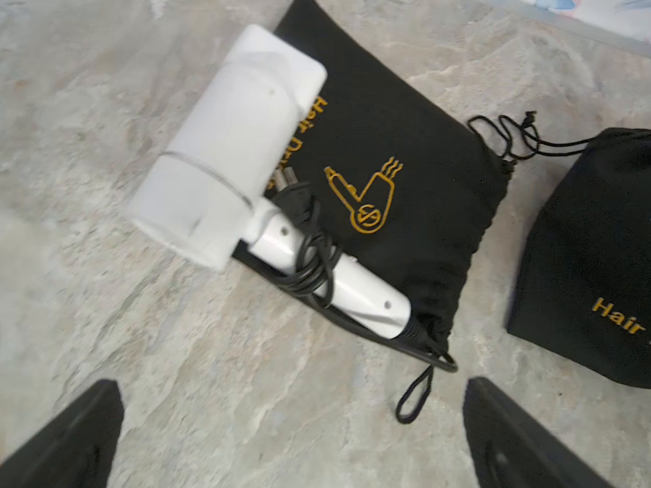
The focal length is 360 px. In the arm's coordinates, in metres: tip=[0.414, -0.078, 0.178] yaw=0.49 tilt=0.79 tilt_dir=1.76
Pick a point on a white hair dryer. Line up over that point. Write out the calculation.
White hair dryer: pixel (200, 206)
Spot straight below the gripper: (226, 336)
Offset right in the picture ≈ -0.025 m
Offset up in the picture ≈ 0.068 m
Picture right, in the arm's axes = (cos(yaw), sin(yaw)) = (cos(0.49), sin(0.49)) = (0.882, 0.471)
Picture up, in the arm's axes = (-sin(yaw), cos(yaw)) = (-0.471, 0.882)
Move = offset right · picture right + offset up · picture up = -0.025 · (0.882, 0.471) + 0.068 · (-0.471, 0.882) = (-0.054, 0.048) m
Goal = tip + move = (0.414, -0.078) + (-0.054, 0.048) = (0.360, -0.030) m
Length of the move = √((-0.054)² + 0.048²) = 0.072 m
Lined up before moving (within 0.02 m)? 0.072 ≥ 0.02, so no
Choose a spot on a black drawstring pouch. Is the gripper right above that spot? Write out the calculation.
Black drawstring pouch: pixel (637, 266)
Spot straight below the gripper: (226, 336)
Offset right in the picture ≈ 0.318 m
Offset up in the picture ≈ 0.047 m
Picture right, in the arm's axes = (cos(yaw), sin(yaw)) = (cos(0.49), sin(0.49)) = (0.882, 0.471)
Picture up, in the arm's axes = (-sin(yaw), cos(yaw)) = (-0.471, 0.882)
Move = offset right · picture right + offset up · picture up = 0.318 · (0.882, 0.471) + 0.047 · (-0.471, 0.882) = (0.258, 0.191) m
Goal = tip + move = (0.414, -0.078) + (0.258, 0.191) = (0.672, 0.113) m
Length of the move = √(0.258² + 0.191²) = 0.321 m
Lined up (within 0.02 m)? 0.321 ≥ 0.02, so no
